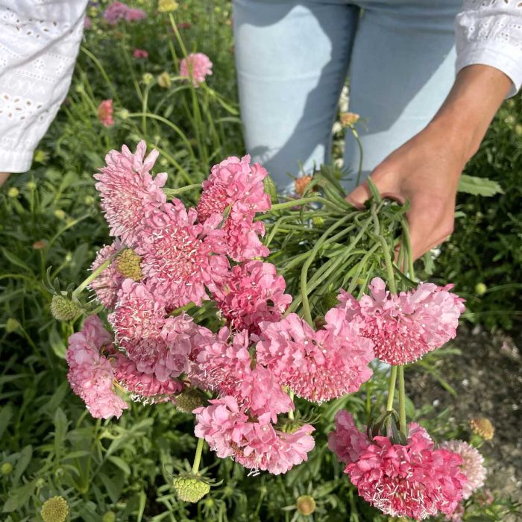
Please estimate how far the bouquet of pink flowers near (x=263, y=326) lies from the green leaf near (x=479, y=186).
34.3 centimeters
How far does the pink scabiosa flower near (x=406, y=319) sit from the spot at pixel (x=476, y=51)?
Best guess: 24.8 centimeters.
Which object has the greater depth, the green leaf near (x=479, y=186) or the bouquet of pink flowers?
The green leaf lies farther out.
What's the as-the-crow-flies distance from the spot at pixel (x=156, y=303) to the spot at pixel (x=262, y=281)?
Approximately 6.0 centimeters.
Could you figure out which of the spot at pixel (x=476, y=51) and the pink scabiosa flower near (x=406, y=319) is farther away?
The spot at pixel (x=476, y=51) is the more distant one.
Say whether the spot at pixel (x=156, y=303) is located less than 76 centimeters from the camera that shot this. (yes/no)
yes
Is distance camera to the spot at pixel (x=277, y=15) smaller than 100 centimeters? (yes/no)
yes
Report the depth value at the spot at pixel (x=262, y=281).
Roughly 44.4 centimeters from the viewpoint.
